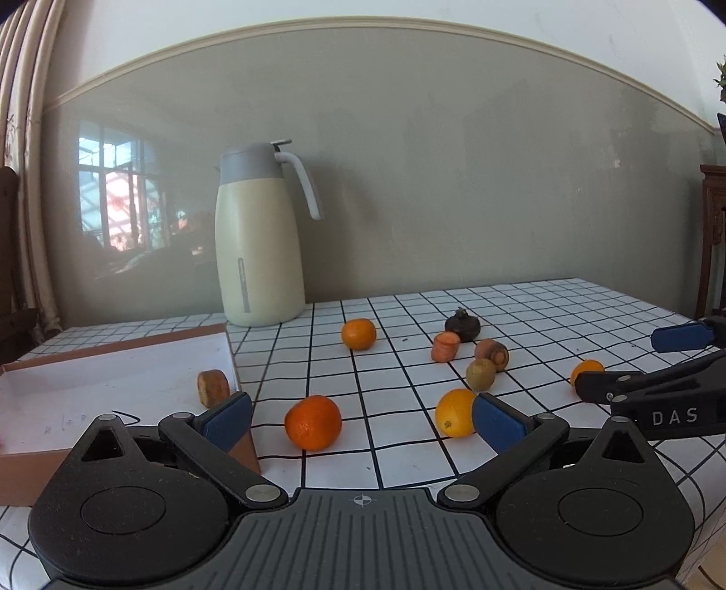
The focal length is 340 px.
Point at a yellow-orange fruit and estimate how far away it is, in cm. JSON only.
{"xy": [455, 412], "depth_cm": 21.4}
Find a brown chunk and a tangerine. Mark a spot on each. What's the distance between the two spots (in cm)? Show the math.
Brown chunk: pixel (213, 387), depth ≈ 27.0 cm
Tangerine: pixel (313, 422), depth ≈ 21.1 cm
Gap across the image ≈ 9.8 cm
Depth gap = 27.0 - 21.1 = 5.9 cm
Straight-line distance = √(gap across the image² + depth gap²) = √(9.8² + 5.9²) = 11.4 cm
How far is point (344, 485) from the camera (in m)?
0.188
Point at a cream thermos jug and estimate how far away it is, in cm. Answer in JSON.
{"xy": [258, 245], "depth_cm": 46.0}
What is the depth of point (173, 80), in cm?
48.3
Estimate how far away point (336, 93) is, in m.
0.535
